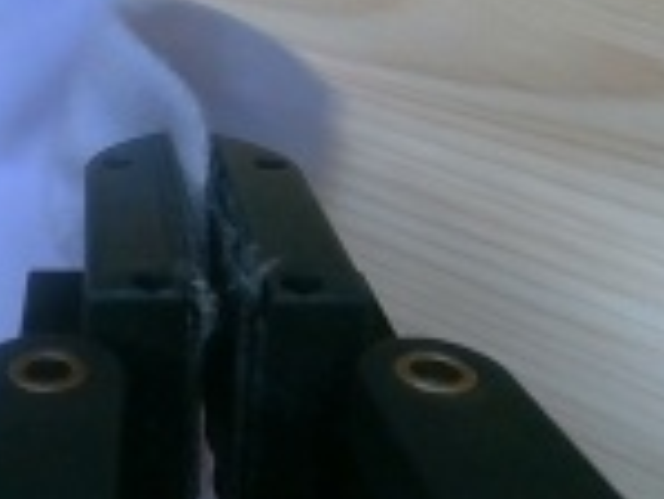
Of the point at (256, 394) and the point at (501, 2), the one in front from the camera's view is the point at (256, 394).
Of the point at (189, 69) and the point at (381, 456), the one in front from the camera's view is the point at (381, 456).
Straight-line distance, the point at (501, 2) to the point at (247, 122): 52 millimeters.
In this image, the depth of the point at (247, 122) is roughly 180 millimeters.
From the lens, the point at (536, 265) is about 174 millimeters away.
